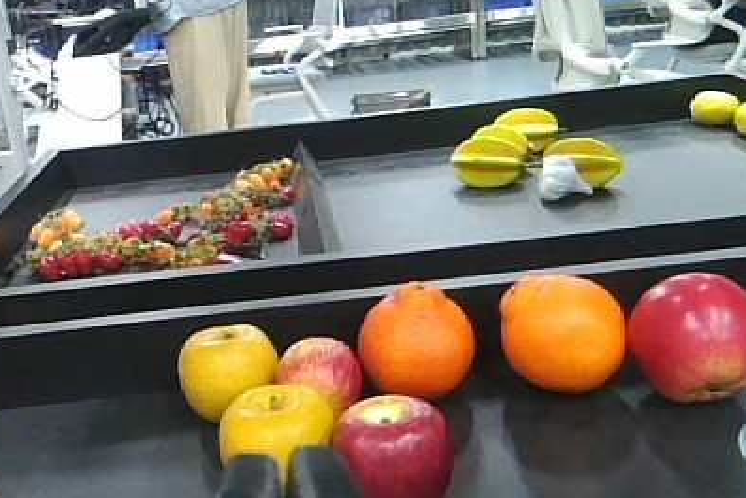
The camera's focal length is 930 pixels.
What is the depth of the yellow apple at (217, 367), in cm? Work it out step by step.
True size ≈ 8.1 cm
Opposite edges: (184, 393), (264, 333)
Size in pixels = √((264 - 184)² + (393 - 333)²) = 100 px
Depth = focal length · true size / size in pixels = 930 · 8.1 / 100 = 75.3 cm
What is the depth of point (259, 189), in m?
1.386
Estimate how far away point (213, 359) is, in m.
0.739
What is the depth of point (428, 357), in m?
0.726
